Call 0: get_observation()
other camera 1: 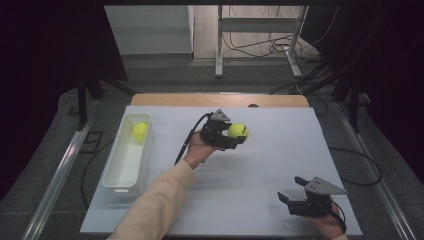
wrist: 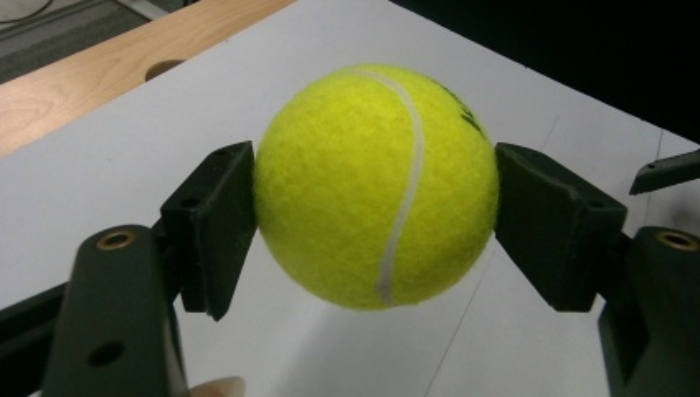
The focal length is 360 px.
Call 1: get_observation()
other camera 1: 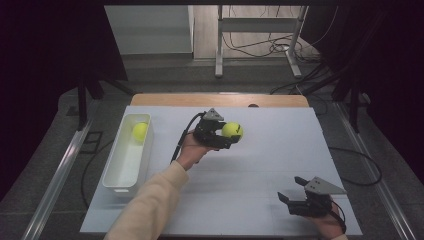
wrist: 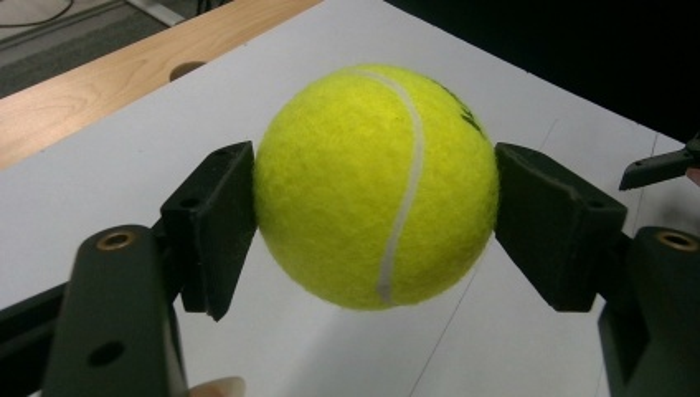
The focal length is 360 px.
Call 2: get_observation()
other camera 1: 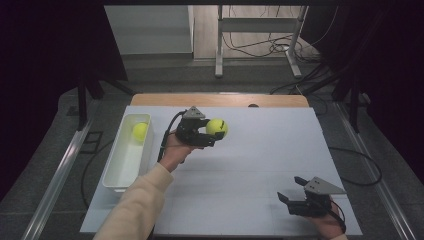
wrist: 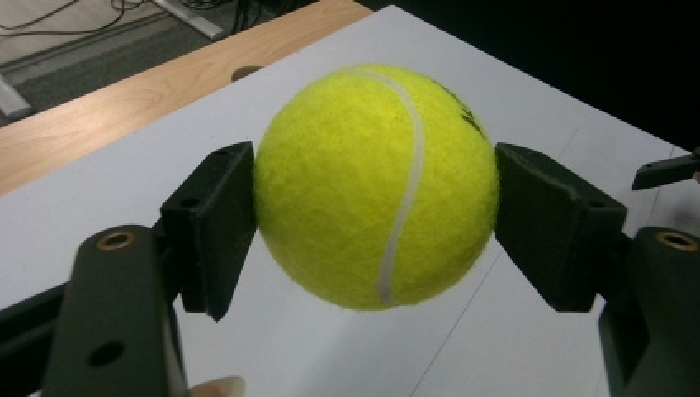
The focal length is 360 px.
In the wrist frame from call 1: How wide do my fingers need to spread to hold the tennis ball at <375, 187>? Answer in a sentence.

To grasp the tennis ball at <375, 187>, the gripper must open about 55 millimeters.

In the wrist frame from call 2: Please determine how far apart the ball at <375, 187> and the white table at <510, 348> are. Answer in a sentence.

A string stretched from the ball at <375, 187> to the white table at <510, 348> would measure 225 millimeters.

